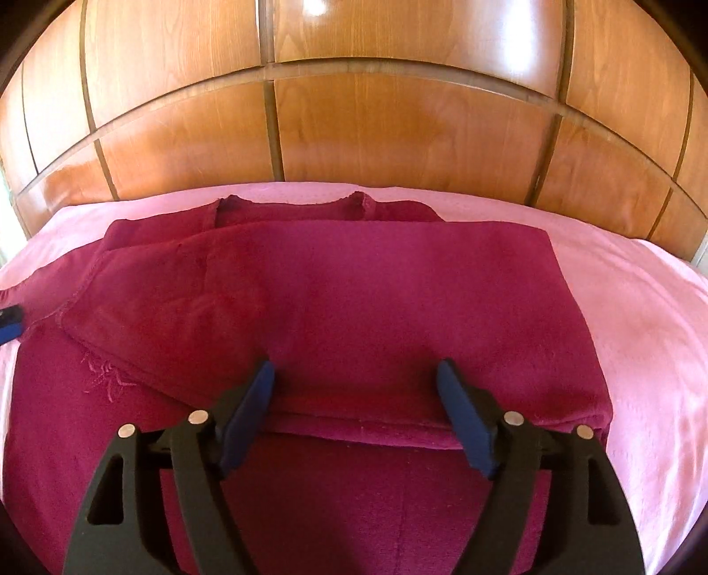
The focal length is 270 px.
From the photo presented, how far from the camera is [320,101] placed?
28.2 centimetres

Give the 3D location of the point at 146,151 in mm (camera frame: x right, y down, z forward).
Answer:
(-359, -253, 322)

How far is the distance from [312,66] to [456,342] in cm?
34.0

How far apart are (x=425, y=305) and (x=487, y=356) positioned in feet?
0.14

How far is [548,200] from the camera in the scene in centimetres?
34.0

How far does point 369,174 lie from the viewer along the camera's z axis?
1.188 feet

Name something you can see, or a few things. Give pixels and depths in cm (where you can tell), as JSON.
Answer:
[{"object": "pink bedsheet", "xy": [642, 319]}, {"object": "dark red garment", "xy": [354, 292], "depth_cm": 15.0}, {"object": "wooden panelled headboard", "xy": [354, 124], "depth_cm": 30.5}]

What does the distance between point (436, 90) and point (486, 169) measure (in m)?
0.14

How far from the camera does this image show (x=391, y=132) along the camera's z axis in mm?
310

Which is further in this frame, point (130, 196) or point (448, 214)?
point (130, 196)

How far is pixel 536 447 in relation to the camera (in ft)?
0.19

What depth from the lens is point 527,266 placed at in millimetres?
156

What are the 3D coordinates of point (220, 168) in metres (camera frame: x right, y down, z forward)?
(-0.209, -0.203, 0.362)

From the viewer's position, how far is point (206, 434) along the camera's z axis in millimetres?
67

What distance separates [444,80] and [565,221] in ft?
0.87

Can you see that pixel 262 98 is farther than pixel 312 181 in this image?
No

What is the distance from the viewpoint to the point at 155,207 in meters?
0.34

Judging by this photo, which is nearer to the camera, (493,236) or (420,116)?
(493,236)
